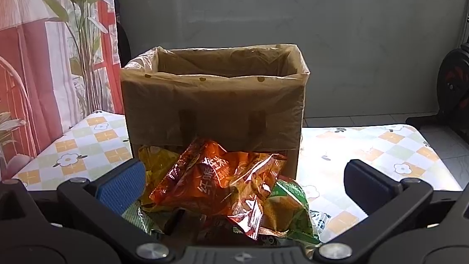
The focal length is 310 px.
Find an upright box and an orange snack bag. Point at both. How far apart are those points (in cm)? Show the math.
Upright box: at (214, 102), depth ≈ 47.5 cm
Orange snack bag: at (220, 181), depth ≈ 34.5 cm
Offset in the image plane ≈ 8.6 cm
Depth offset = 47.5 - 34.5 = 13.0 cm
Straight-line distance = sqrt(offset in the image plane^2 + depth offset^2) = sqrt(8.6^2 + 13.0^2) = 15.6 cm
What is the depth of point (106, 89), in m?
1.017
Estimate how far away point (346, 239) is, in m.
0.060
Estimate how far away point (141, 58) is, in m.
0.578
